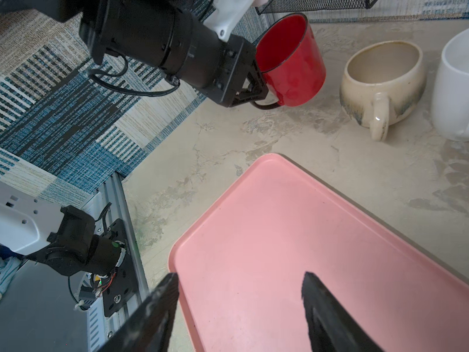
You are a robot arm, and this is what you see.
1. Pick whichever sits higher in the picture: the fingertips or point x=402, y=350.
the fingertips
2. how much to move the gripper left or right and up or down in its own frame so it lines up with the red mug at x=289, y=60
right by 2.6 in / up by 3.7 in
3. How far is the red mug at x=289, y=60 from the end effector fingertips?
9.8 in
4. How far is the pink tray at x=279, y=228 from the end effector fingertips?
8.4 in
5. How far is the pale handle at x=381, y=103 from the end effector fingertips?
10.4 in
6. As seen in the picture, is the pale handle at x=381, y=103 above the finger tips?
yes
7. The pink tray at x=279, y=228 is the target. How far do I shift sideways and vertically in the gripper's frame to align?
right by 2.4 in / down by 4.5 in
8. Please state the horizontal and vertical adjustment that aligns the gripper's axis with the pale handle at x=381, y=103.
right by 6.9 in / up by 2.0 in
